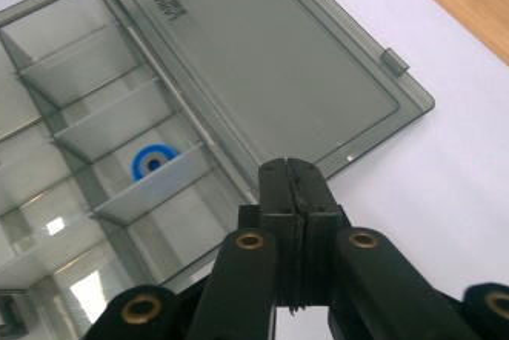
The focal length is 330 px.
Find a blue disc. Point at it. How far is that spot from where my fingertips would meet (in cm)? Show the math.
Where the fingertips would meet: at (282, 190), depth ≈ 11.2 cm
Blue disc: at (156, 154), depth ≈ 20.3 cm
Ahead = object depth - fingertip depth = 20.3 - 11.2 = 9.1 cm
Right of the fingertips ≈ -7.0 cm
Down from the fingertips ≈ -1.5 cm
Distance = √(ahead² + right² + down²) = √(9.1² + (-7.0)² + (-1.5)²) = 11.6 cm
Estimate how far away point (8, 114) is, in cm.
20.4
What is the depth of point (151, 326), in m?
0.05
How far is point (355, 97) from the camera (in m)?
0.23
